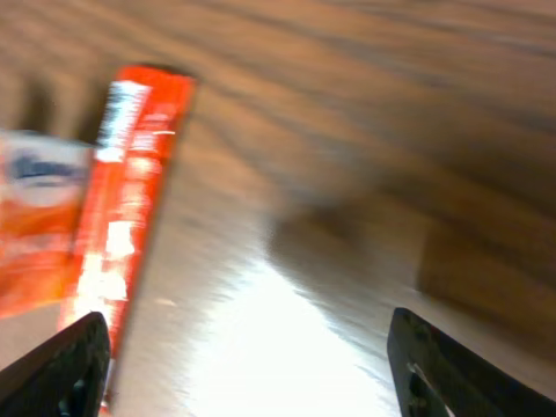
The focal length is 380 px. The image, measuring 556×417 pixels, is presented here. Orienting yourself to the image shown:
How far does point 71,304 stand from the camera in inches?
6.35

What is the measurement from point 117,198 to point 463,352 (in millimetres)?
128

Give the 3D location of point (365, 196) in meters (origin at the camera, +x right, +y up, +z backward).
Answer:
(0.027, 0.004, -0.119)

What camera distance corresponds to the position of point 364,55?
4.64 inches

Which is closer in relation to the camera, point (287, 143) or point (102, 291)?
point (287, 143)

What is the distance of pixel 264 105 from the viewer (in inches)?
5.18

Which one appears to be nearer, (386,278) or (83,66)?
(386,278)

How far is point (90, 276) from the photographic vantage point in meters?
0.15

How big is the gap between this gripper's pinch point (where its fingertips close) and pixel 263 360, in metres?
0.04

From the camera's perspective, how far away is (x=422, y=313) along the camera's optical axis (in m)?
0.11

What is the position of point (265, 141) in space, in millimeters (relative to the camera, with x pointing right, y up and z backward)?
(-5, 23, -132)

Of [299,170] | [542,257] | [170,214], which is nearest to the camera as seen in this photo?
[542,257]

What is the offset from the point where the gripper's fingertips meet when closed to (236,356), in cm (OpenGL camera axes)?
(-0.6, -2.0, -4.3)

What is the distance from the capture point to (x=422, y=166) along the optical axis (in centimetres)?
11.3

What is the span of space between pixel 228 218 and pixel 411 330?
7.4cm

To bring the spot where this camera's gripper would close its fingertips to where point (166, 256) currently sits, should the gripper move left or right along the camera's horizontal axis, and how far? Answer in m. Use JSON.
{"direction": "left", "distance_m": 0.036}

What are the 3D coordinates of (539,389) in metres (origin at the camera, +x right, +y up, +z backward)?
(0.067, -0.047, -0.103)

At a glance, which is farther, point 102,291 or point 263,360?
point 102,291

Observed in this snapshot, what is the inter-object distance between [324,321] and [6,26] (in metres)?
0.22

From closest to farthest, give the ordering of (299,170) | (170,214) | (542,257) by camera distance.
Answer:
(542,257) → (299,170) → (170,214)

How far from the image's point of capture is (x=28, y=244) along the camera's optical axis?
138 mm

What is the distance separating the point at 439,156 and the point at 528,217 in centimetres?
2.7

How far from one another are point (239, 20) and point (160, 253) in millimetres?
95

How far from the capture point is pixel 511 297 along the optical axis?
105 mm

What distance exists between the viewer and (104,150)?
0.15 meters

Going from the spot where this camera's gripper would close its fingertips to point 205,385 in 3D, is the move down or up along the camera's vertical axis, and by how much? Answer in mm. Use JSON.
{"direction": "down", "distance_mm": 34}

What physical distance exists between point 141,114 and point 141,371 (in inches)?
4.26
